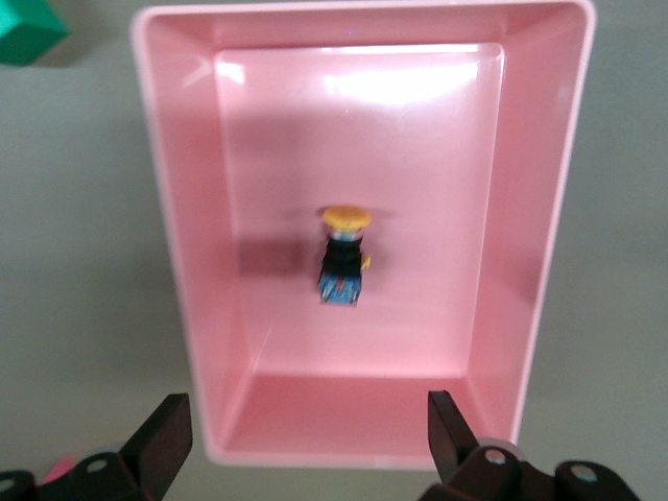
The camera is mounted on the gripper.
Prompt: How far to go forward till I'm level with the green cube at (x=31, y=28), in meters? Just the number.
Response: 0.140

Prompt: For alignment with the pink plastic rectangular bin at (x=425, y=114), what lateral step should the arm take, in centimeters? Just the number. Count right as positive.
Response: +8.1

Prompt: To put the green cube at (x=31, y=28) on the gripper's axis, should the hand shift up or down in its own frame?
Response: up

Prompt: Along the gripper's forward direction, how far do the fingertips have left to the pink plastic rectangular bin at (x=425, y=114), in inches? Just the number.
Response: 6.6

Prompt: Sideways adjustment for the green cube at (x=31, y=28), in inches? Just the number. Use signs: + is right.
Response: -7.8

